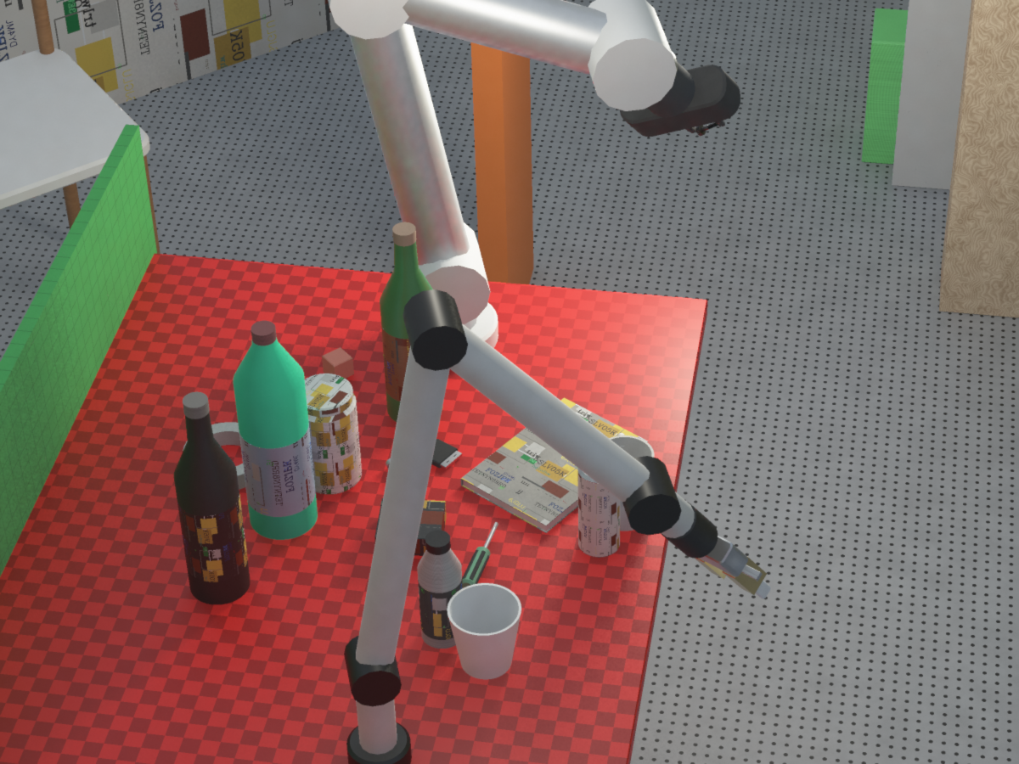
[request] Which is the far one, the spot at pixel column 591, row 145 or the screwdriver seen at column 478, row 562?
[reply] The spot at pixel column 591, row 145.
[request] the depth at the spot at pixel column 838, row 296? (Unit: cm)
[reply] Around 469 cm.
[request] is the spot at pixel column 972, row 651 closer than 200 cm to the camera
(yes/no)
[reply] No.
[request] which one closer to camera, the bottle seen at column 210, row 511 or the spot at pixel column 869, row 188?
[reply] The bottle seen at column 210, row 511.
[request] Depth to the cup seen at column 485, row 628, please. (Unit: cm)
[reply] Around 293 cm.
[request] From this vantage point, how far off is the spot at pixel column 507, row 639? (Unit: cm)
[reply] Around 285 cm.
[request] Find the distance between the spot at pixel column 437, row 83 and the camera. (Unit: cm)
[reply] Around 532 cm.
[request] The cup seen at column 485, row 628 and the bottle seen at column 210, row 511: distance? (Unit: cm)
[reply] Around 36 cm.
